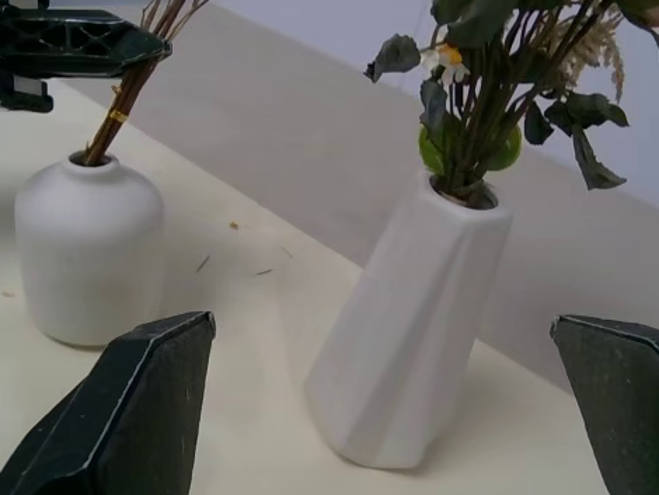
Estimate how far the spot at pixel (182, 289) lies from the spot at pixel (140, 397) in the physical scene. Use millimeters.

I get 302 millimeters.

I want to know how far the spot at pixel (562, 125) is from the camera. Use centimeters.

Depth: 23.8 centimeters.

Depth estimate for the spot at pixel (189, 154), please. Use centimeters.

51.5 centimeters.

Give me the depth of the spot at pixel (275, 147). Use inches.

Somewhere near 22.4 inches.

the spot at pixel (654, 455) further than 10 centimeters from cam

no

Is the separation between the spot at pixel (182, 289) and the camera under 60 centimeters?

yes

